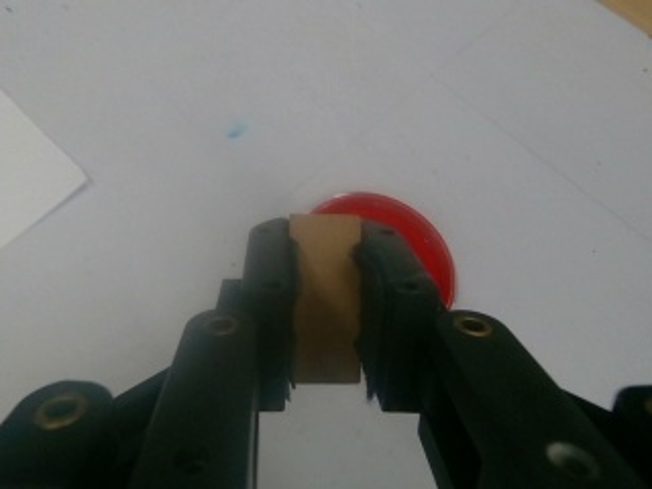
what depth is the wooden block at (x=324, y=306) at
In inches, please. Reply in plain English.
The distance between the lens and the wooden block at (x=324, y=306) is 3.8 in.
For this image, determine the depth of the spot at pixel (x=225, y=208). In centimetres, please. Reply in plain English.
The distance from the camera to the spot at pixel (x=225, y=208) is 21.3 cm.
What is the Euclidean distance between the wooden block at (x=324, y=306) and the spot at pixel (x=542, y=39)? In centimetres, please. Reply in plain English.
The estimated distance from the spot at pixel (x=542, y=39) to the wooden block at (x=324, y=306) is 29.3 cm.
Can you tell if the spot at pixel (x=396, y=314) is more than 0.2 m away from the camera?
No.
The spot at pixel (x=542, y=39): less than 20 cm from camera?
No.
